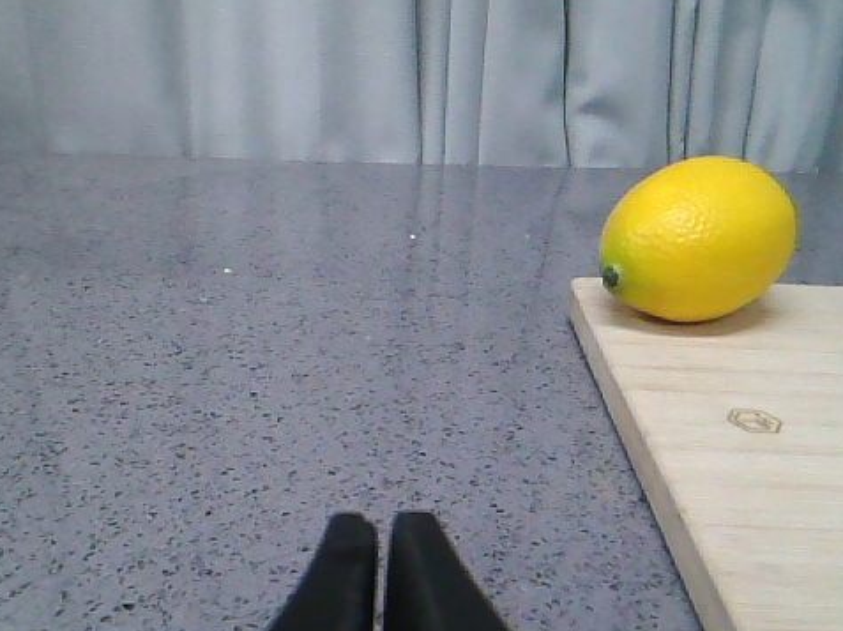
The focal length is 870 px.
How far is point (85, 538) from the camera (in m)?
0.25
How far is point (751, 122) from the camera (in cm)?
72.6
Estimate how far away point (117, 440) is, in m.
0.30
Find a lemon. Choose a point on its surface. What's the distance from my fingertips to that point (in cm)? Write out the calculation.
Where the fingertips would meet: pixel (381, 574), depth ≈ 11.6 cm
Lemon: pixel (698, 239), depth ≈ 33.8 cm
Forward = object depth − fingertip depth = 33.8 − 11.6 = 22.2 cm
Right of the fingertips ≈ 12.2 cm
Down from the fingertips ≈ -6.7 cm
Total distance = √(forward² + right² + down²) = √(22.2² + 12.2² + (-6.7)²) = 26.2 cm
